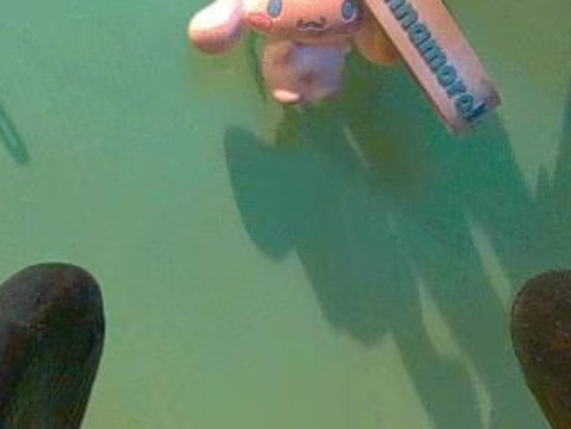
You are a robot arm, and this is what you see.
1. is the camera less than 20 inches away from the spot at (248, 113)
Yes.
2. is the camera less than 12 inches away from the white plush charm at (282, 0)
Yes.
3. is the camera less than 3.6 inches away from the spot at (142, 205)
No.
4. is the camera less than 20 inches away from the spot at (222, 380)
Yes.
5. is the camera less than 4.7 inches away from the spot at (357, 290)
No.
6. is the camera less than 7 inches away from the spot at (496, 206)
No.
